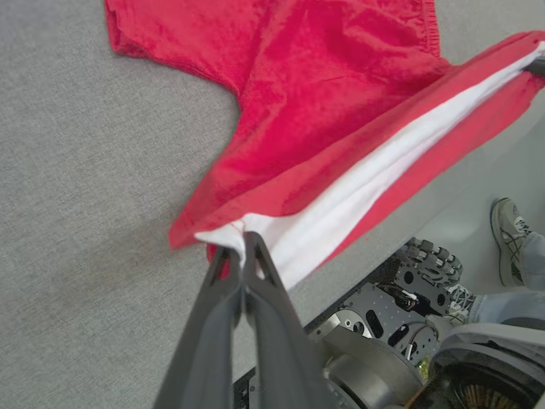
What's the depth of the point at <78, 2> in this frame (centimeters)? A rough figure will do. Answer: around 20 centimeters
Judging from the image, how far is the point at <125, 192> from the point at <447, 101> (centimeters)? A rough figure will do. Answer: around 22 centimeters
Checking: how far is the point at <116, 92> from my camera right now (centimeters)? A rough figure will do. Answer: around 20 centimeters
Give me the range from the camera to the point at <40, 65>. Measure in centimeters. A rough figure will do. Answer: around 18 centimeters
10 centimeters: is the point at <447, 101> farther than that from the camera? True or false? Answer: true
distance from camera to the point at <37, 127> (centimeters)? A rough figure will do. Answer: around 18 centimeters
